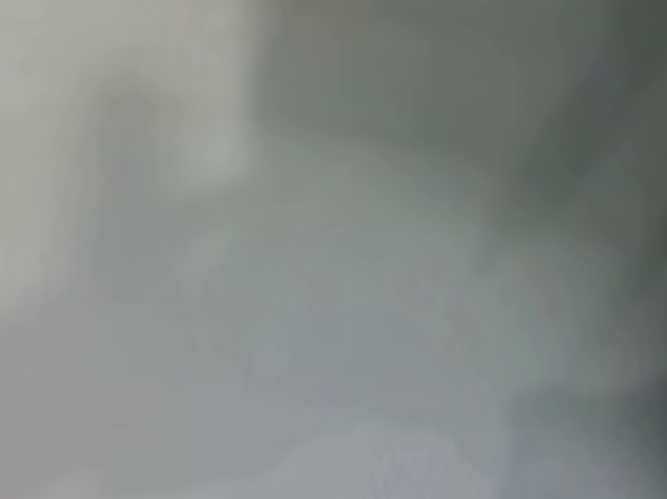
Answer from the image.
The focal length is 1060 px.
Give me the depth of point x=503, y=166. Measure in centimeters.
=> 14.7 centimeters.
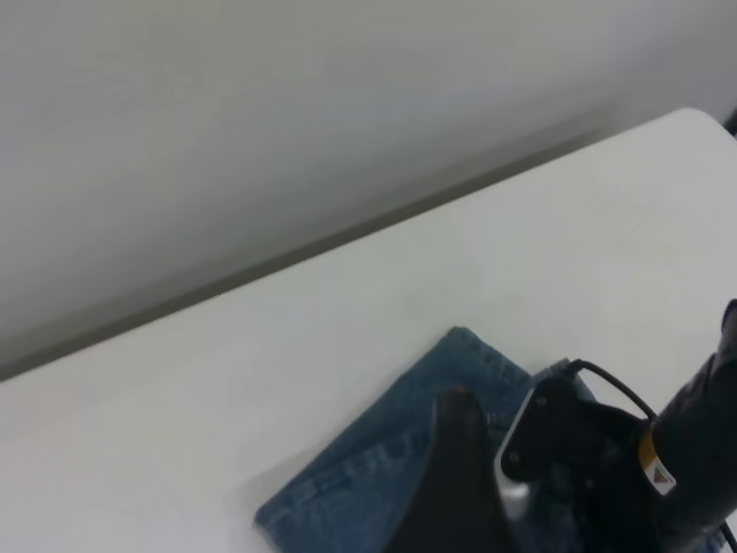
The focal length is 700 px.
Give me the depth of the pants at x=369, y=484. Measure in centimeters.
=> 47.2 centimeters.
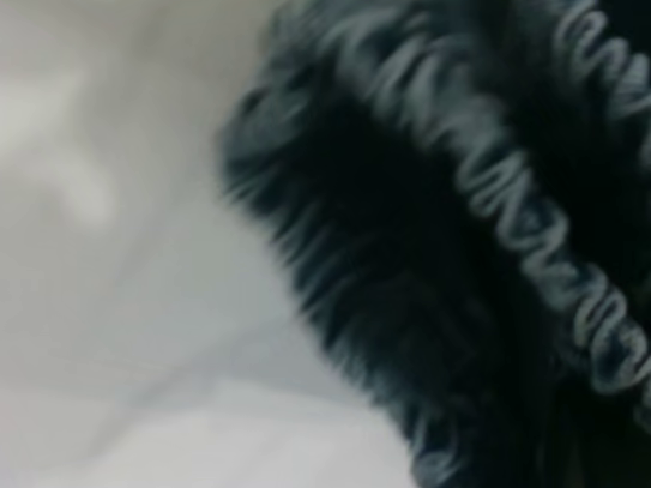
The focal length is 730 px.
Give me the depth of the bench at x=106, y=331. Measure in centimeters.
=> 20.0 centimeters.
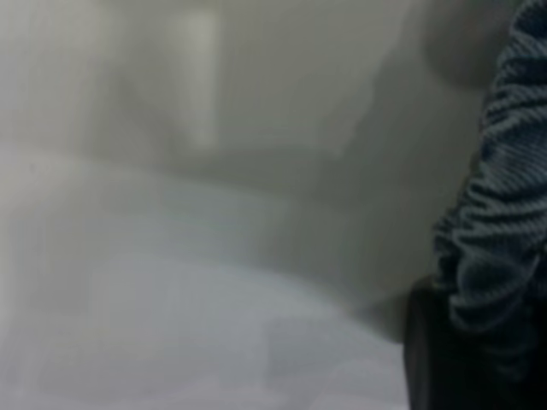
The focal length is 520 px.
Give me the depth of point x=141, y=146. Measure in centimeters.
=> 10.1 centimeters.
